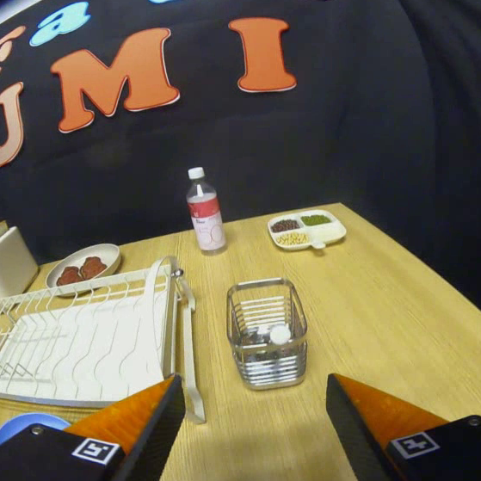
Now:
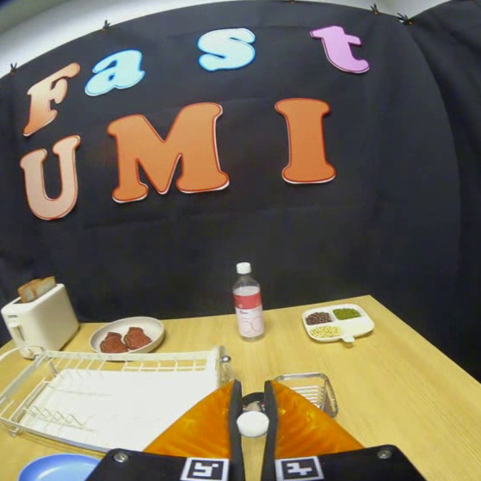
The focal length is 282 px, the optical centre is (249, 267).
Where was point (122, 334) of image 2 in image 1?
[78, 266]
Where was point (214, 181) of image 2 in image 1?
[164, 96]
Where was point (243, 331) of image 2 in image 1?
[202, 244]
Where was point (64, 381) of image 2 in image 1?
[21, 330]
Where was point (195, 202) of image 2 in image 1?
[145, 120]
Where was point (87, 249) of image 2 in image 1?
[38, 187]
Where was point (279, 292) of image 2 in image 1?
[241, 202]
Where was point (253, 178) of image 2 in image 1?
[206, 91]
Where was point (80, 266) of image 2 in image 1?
[33, 206]
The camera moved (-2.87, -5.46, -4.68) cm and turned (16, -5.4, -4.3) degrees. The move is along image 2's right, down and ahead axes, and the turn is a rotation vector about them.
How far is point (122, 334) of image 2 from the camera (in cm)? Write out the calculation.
Match in image 1: (78, 266)
Lens distortion: too large to triangulate
Depth: about 63.0 cm
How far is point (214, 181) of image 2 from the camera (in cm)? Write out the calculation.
Match in image 1: (164, 96)
Lens distortion: too large to triangulate
Depth: about 70.6 cm
